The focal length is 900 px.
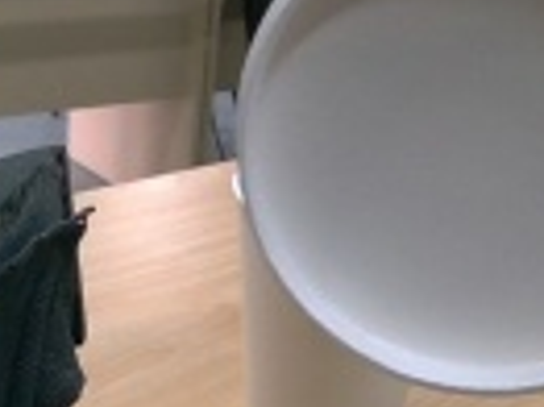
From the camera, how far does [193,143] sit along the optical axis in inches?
84.53

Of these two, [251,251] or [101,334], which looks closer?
[251,251]

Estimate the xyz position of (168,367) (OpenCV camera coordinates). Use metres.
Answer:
(-0.046, 0.075, 0.420)

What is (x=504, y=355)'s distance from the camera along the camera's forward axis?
13.2 centimetres

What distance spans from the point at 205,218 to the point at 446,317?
0.46 metres

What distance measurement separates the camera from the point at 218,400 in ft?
1.31

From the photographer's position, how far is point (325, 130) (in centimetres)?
13.5

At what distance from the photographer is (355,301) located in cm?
13.5

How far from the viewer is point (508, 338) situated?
0.433 ft

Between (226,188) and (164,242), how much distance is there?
0.343 feet

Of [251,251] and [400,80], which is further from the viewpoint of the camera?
[251,251]

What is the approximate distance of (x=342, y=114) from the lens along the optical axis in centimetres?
13.5

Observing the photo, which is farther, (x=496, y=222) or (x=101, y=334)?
(x=101, y=334)

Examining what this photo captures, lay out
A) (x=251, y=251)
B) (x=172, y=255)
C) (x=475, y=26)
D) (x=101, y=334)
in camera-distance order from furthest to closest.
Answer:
1. (x=172, y=255)
2. (x=101, y=334)
3. (x=251, y=251)
4. (x=475, y=26)

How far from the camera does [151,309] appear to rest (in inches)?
18.54

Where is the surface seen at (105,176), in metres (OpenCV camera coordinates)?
(-0.442, -0.074, 2.491)

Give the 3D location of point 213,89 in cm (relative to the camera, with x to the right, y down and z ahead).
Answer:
(-13.1, -26.8, 212.8)

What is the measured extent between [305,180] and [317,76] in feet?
0.05

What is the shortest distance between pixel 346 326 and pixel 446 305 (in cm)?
1.5

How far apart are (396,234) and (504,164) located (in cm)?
1.9

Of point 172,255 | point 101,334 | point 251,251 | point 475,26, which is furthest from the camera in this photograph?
point 172,255

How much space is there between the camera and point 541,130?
13.1 cm

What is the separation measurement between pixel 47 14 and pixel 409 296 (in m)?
1.79
